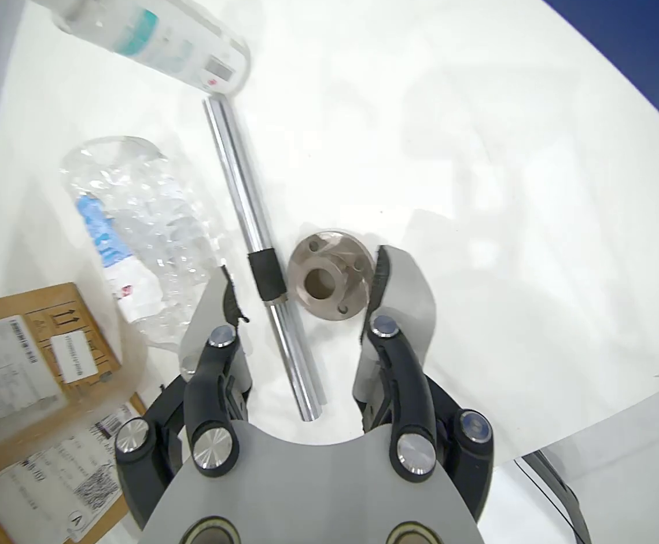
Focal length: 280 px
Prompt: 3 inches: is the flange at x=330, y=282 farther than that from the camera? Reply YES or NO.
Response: YES.

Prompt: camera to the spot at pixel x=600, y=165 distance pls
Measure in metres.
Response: About 0.12 metres.

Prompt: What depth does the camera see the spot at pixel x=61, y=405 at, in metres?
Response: About 0.26 metres.

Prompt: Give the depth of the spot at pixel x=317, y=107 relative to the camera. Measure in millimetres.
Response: About 162 millimetres.

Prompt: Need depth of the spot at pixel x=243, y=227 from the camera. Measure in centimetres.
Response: About 19 centimetres.

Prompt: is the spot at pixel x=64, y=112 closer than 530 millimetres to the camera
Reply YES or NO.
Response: YES.

